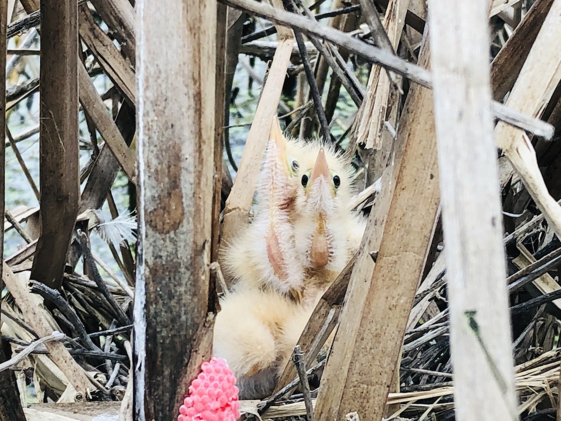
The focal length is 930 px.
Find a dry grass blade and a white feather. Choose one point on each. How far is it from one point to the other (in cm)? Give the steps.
Dry grass blade: at (255, 146), depth ≈ 35.9 cm
White feather: at (118, 229), depth ≈ 36.4 cm
Gap across the image ≈ 6.2 cm
Depth gap = 36.4 - 35.9 = 0.5 cm
Straight-line distance = sqrt(gap across the image^2 + depth gap^2) = sqrt(6.2^2 + 0.5^2) = 6.2 cm
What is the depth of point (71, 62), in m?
0.285
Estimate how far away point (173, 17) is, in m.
0.211
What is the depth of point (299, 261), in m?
0.334
